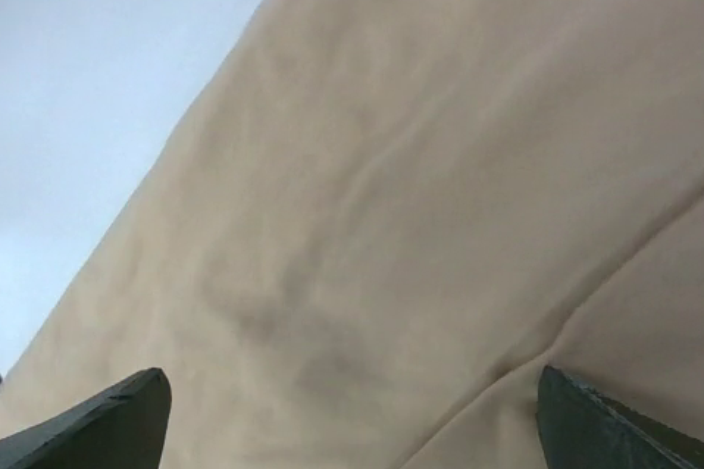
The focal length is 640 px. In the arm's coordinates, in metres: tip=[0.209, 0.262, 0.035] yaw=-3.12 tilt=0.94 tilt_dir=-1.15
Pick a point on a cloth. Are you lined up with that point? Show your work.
Cloth: pixel (609, 166)
Going straight down, the gripper lands at: (396, 370)
Error right in the image ≈ 0.053 m
Error up in the image ≈ 0.049 m
Image right, in the arm's axes = (cos(yaw), sin(yaw)) = (cos(-3.12), sin(-3.12)) = (-1.000, -0.022)
Image up, in the arm's axes = (-sin(yaw), cos(yaw)) = (0.022, -1.000)
Move = error right · image right + error up · image up = 0.053 · (-1.000, -0.022) + 0.049 · (0.022, -1.000) = (-0.052, -0.050) m
Goal = tip + move = (0.209, 0.262) + (-0.052, -0.050) = (0.157, 0.212) m
Distance to move = √((-0.052)² + (-0.050)²) = 0.072 m
Lined up (within 0.02 m)? 0.072 ≥ 0.02, so no
